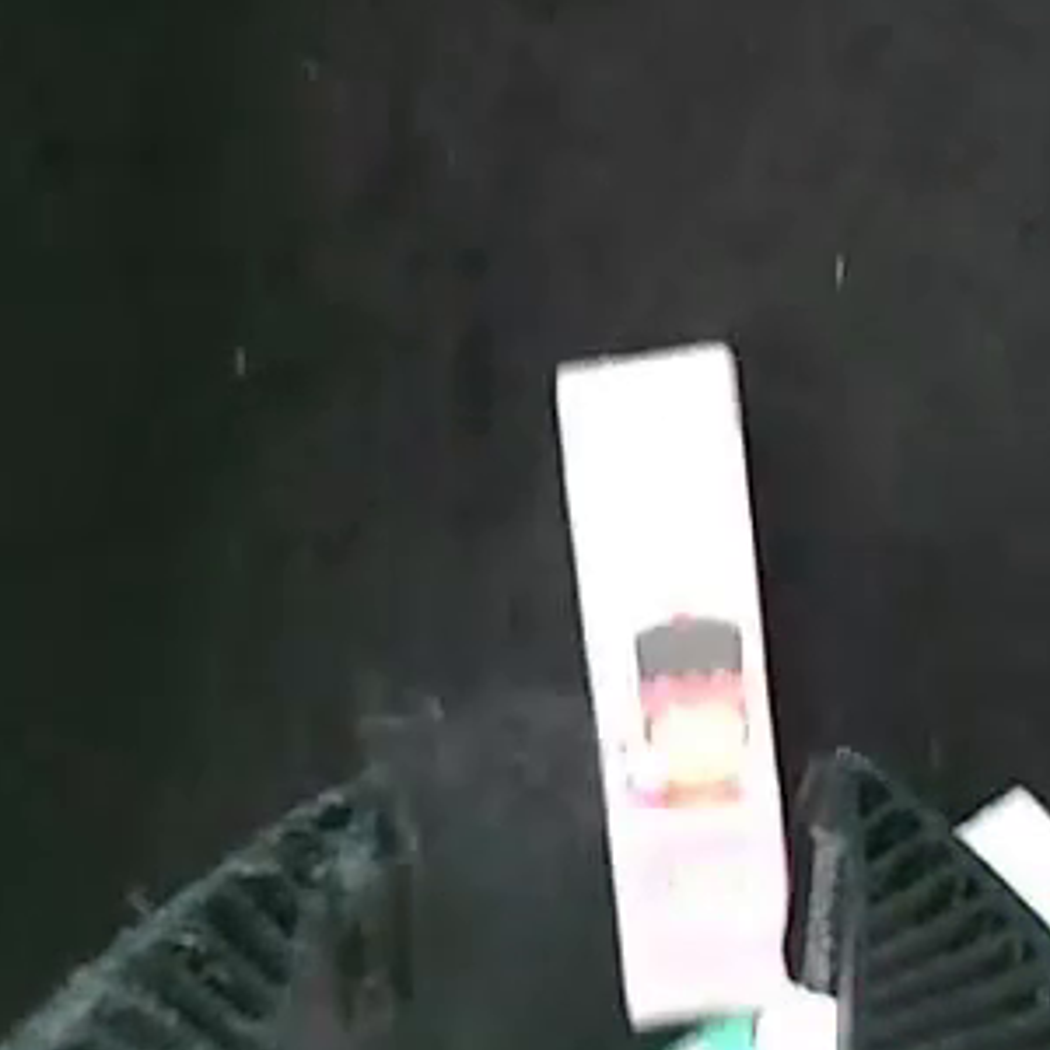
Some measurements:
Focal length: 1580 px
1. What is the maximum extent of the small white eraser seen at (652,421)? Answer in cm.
Around 6.3 cm long.
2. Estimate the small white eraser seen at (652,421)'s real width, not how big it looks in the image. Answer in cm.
Somewhere near 1.6 cm.
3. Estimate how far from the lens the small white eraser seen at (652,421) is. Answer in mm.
The camera is 147 mm from the small white eraser seen at (652,421).
